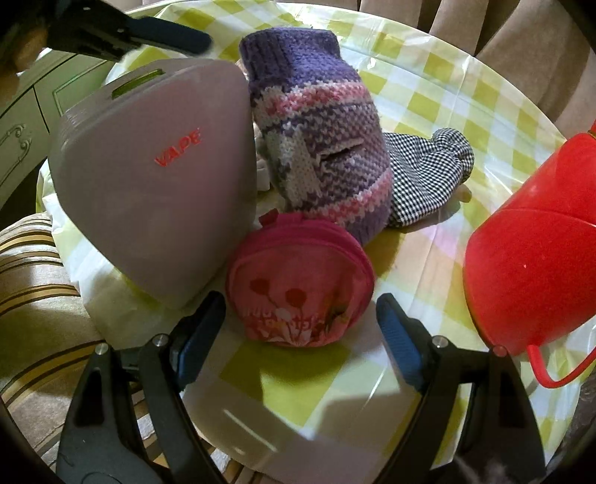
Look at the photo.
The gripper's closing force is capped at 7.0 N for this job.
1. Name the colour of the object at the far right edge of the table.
Bright red
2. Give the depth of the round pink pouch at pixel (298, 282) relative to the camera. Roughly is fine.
10 cm
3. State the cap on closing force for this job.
The closing force is capped at 7.0 N.
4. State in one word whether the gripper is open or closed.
Open
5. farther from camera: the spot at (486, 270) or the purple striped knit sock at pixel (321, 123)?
the spot at (486, 270)
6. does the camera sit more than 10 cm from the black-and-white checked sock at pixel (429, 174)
yes
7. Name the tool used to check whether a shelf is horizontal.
A spirit level
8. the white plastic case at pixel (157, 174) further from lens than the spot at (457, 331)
no
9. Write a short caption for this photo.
A gripper reaches toward a small round pouch on a table with a checked cover.
